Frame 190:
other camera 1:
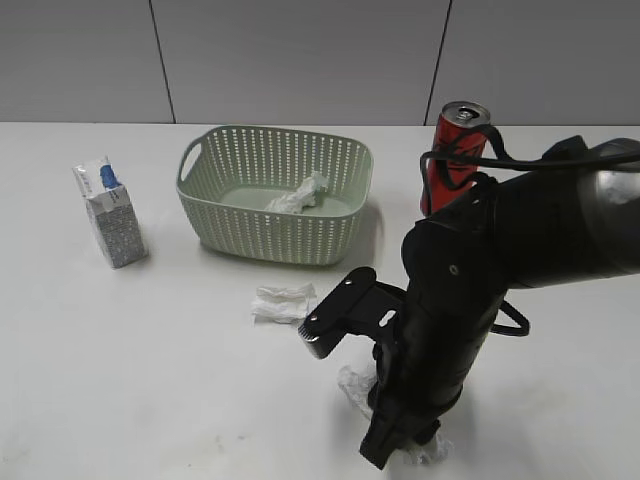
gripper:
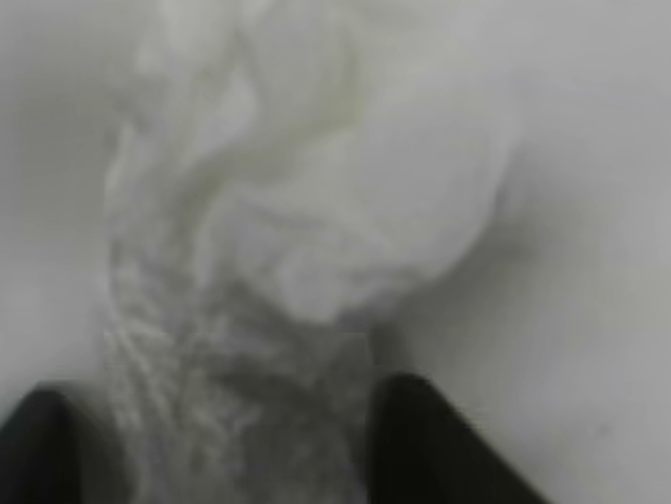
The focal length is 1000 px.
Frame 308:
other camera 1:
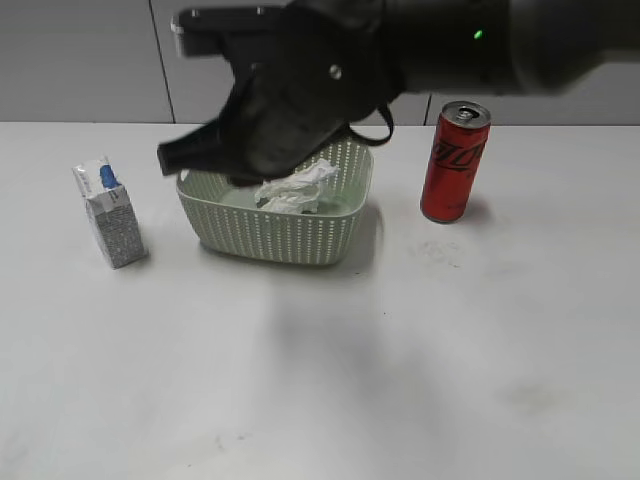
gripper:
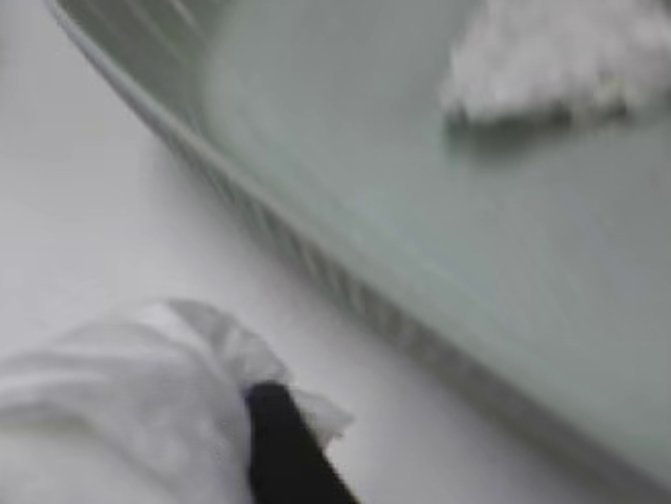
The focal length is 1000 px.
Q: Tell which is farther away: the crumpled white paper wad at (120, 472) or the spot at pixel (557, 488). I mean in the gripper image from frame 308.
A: The farther one is the spot at pixel (557, 488).
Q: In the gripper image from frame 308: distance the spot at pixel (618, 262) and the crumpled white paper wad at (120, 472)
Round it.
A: Approximately 8 inches.
